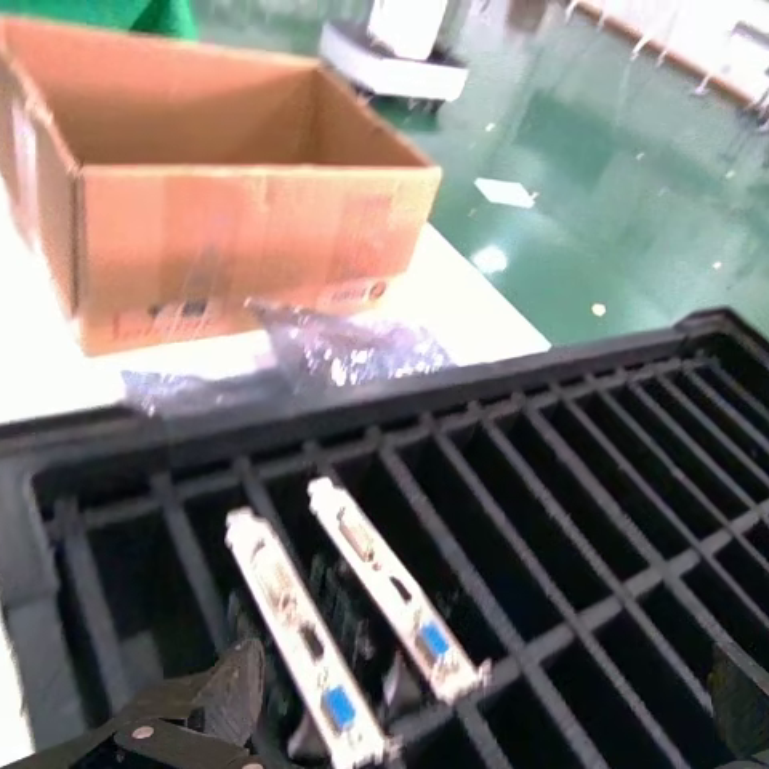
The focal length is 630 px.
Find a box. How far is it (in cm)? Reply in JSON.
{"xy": [186, 180], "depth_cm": 43.0}
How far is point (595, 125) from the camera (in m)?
4.24
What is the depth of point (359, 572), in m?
0.26
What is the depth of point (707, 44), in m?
5.81
